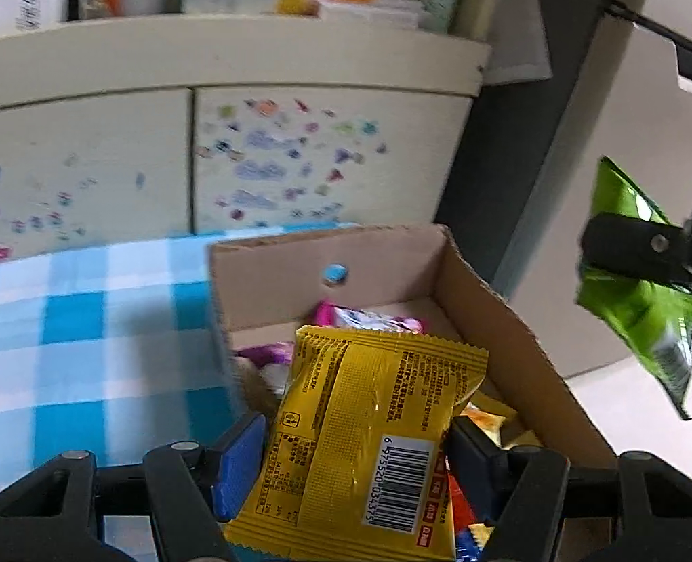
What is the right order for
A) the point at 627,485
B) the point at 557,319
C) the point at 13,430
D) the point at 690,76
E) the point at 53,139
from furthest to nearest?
the point at 557,319 → the point at 690,76 → the point at 53,139 → the point at 13,430 → the point at 627,485

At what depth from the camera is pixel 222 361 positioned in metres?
0.31

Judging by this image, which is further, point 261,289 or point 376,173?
point 376,173

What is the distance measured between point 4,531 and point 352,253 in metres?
0.32

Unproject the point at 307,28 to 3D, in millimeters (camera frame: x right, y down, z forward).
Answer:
(-31, -199, 361)

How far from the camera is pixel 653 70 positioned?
0.37 metres

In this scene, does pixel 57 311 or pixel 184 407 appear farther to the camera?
pixel 57 311

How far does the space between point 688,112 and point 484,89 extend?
0.23 metres

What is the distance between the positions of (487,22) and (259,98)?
0.23 metres

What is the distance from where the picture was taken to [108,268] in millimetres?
398

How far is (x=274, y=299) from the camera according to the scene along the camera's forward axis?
0.36 metres

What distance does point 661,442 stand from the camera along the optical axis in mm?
698

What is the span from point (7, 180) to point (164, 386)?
0.22 metres

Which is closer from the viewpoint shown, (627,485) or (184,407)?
(627,485)

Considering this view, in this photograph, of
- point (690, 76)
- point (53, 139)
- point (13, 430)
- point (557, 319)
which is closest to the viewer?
point (13, 430)

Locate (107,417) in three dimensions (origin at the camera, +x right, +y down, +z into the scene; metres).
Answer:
(-0.156, 0.087, 0.295)

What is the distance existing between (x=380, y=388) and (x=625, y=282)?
8.1cm

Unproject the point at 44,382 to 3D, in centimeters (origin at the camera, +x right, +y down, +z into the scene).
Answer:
(-21.3, 6.8, 30.4)

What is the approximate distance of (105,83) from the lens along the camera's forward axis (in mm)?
329

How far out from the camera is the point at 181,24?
32.2 centimetres

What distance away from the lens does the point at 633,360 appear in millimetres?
831

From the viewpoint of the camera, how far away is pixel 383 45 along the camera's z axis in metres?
0.39

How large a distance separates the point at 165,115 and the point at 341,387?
1.012ft
